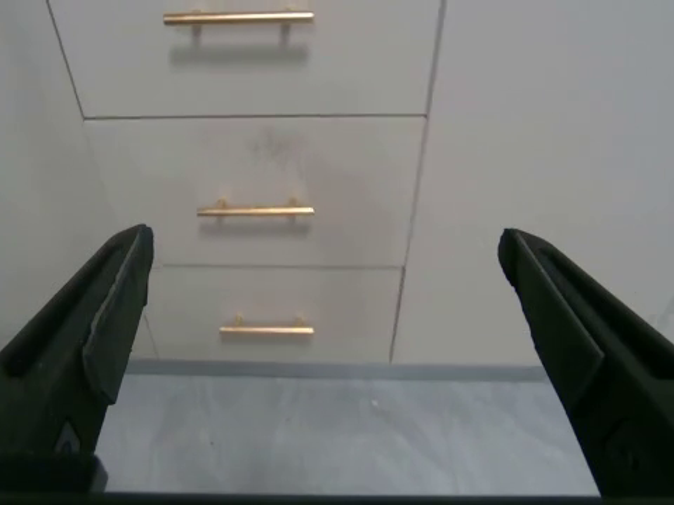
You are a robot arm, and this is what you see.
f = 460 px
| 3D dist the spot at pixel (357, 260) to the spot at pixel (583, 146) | 29.0 cm. |
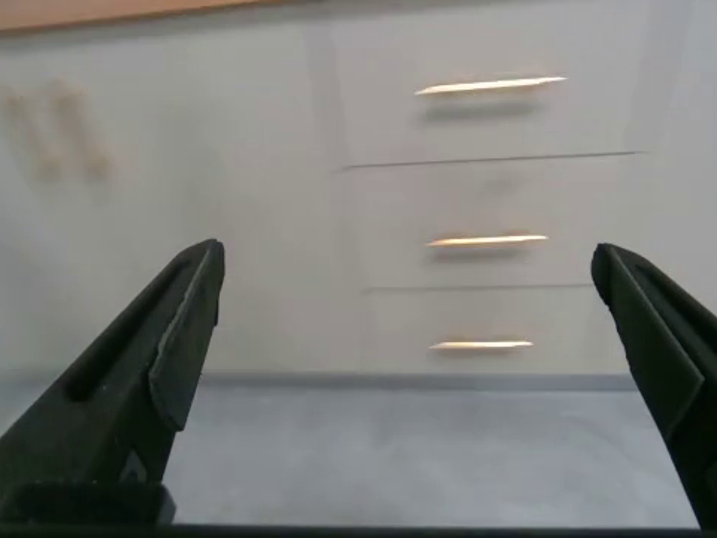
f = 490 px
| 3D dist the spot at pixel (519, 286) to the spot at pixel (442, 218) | 17.0 cm. |
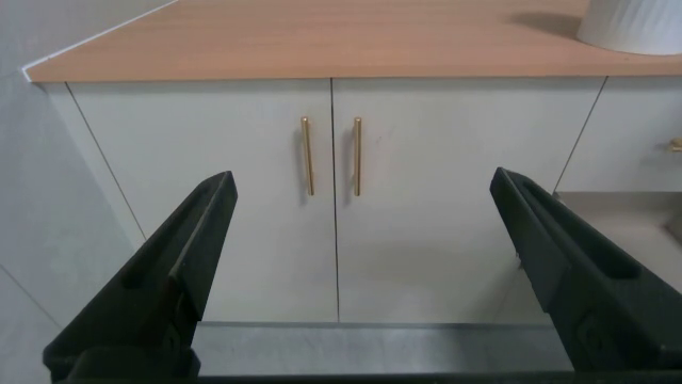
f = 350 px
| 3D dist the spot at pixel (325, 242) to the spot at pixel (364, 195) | 14.6 cm. |
